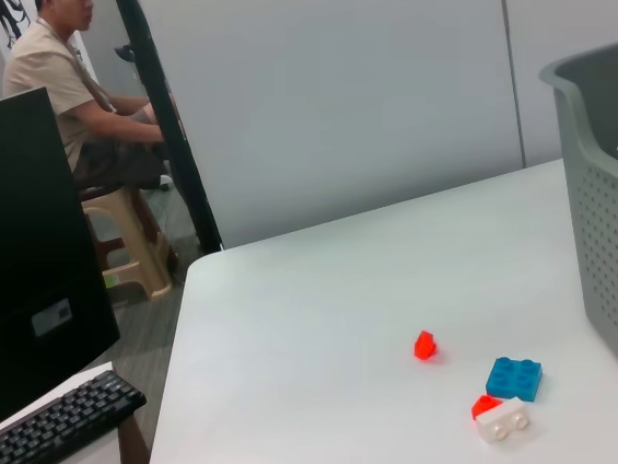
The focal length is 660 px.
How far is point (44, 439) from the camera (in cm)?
83.4
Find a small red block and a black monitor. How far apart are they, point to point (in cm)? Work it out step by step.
Small red block: at (487, 402), depth ~ 43.9 cm
Black monitor: at (42, 316), depth ~ 78.0 cm
Difference across the image ~ 43.8 cm
Depth difference = 78.0 - 43.9 = 34.1 cm
Distance = sqrt(difference across the image**2 + depth difference**2) = sqrt(43.8**2 + 34.1**2) = 55.5 cm
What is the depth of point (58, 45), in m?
2.055
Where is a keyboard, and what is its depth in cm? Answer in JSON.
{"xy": [27, 448], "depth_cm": 82.3}
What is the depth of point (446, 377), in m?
0.487
